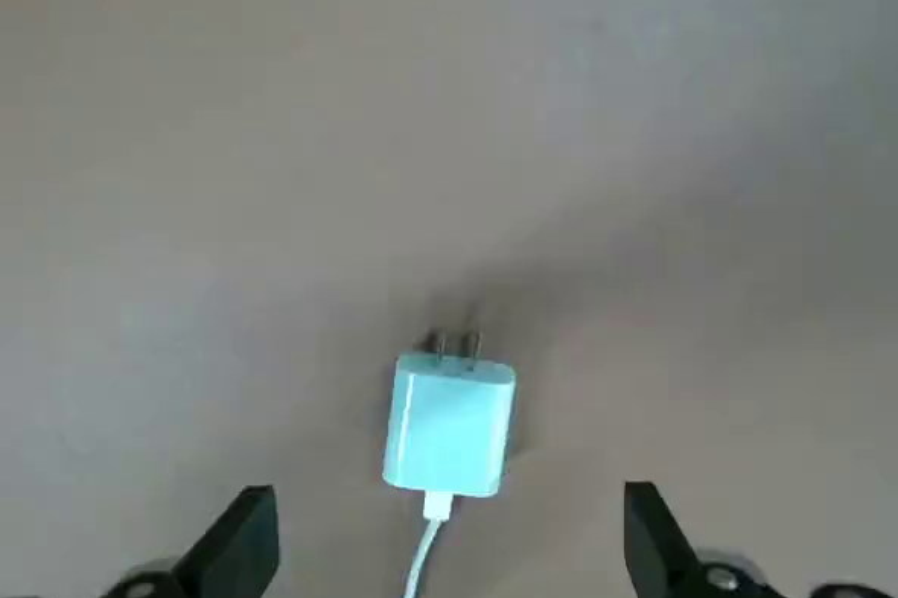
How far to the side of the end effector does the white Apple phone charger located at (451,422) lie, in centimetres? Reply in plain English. It's 0.4 centimetres left.
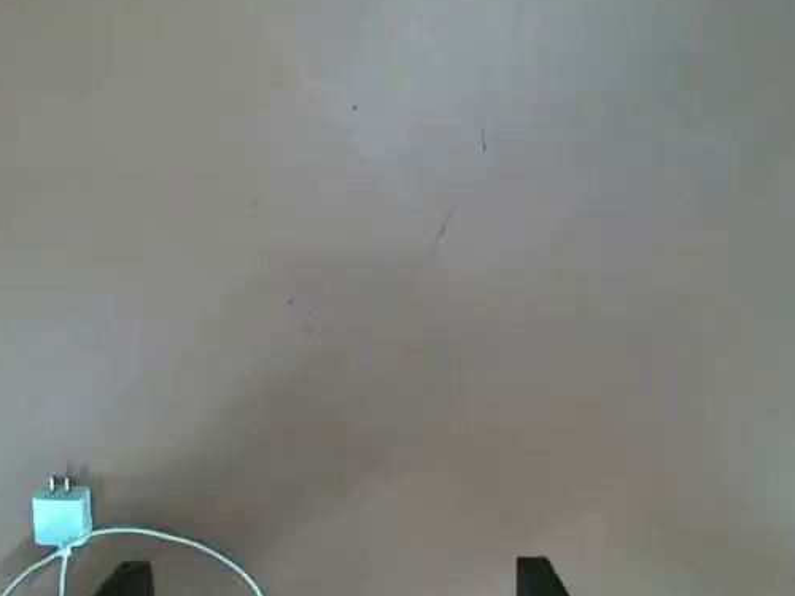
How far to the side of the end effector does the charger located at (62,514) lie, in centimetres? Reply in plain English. It's 25.1 centimetres left.
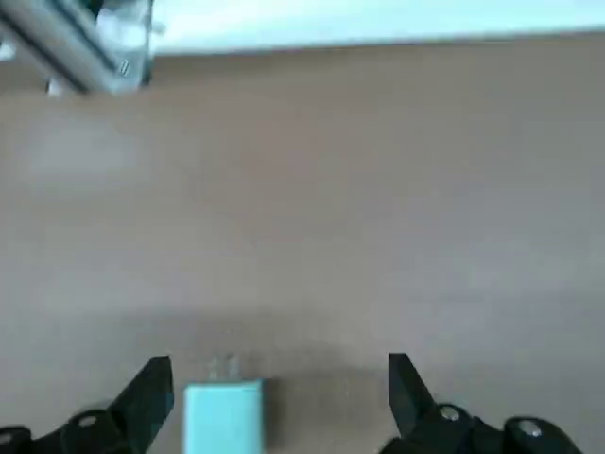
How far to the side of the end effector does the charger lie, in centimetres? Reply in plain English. It's 3.6 centimetres left.
